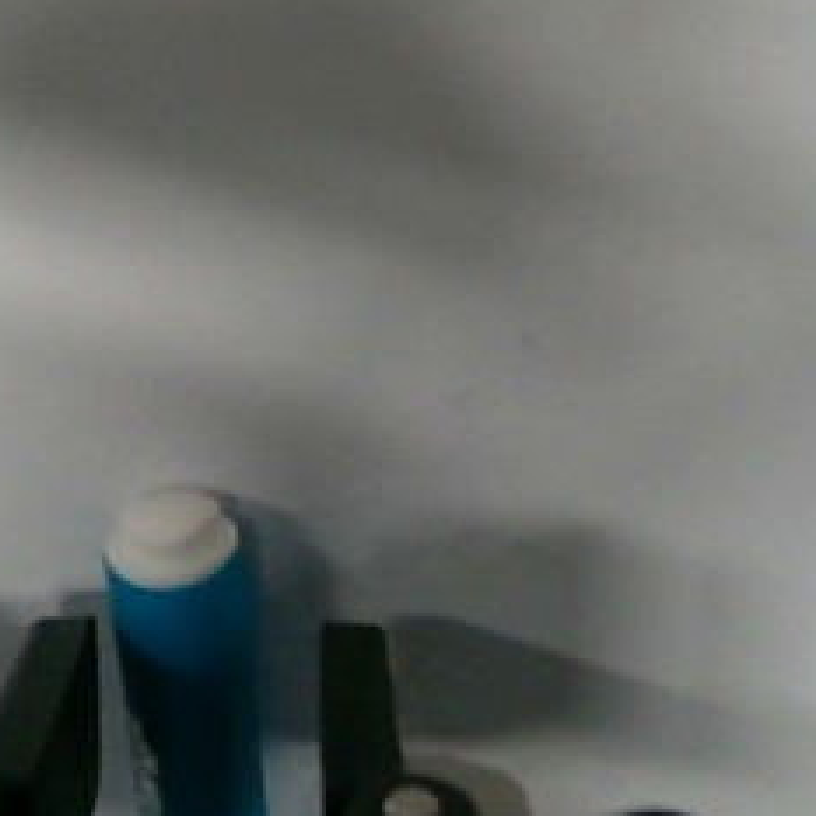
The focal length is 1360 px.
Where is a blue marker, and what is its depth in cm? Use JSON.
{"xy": [183, 593], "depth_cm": 14.7}
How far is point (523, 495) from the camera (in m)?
0.159
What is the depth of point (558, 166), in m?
0.149
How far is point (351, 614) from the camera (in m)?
0.164
